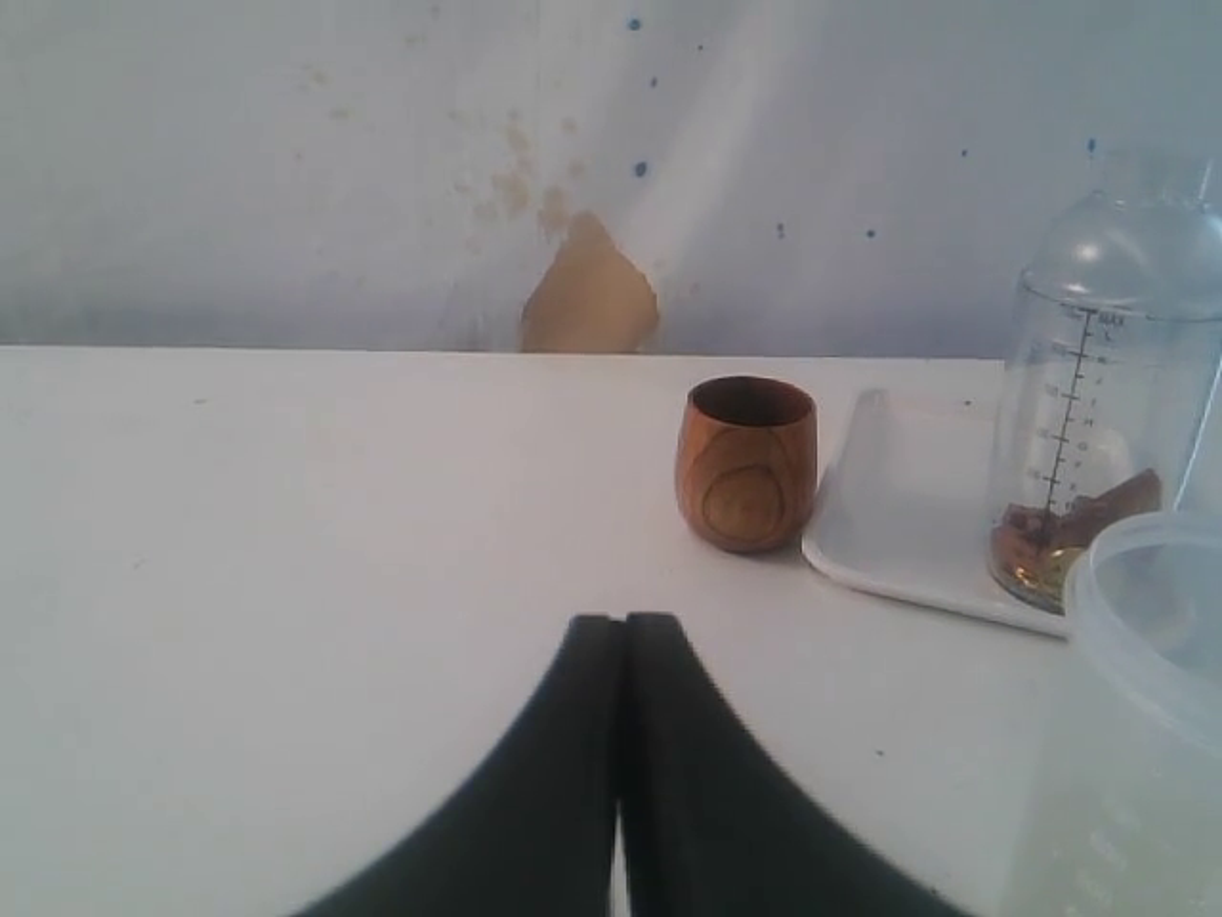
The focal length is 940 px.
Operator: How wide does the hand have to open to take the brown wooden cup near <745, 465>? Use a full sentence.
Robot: The estimated width of the brown wooden cup near <745, 465> is 6.1 centimeters.
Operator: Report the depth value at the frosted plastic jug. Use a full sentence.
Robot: The camera's distance to the frosted plastic jug comes out to 20.0 centimeters.
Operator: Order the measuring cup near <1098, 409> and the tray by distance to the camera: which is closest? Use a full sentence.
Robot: In the depth comparison of the measuring cup near <1098, 409> and the tray, the closer one is the measuring cup.
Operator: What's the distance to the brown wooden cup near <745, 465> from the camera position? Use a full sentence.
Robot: Relative to the camera, the brown wooden cup near <745, 465> sits at a depth of 39.9 centimeters.
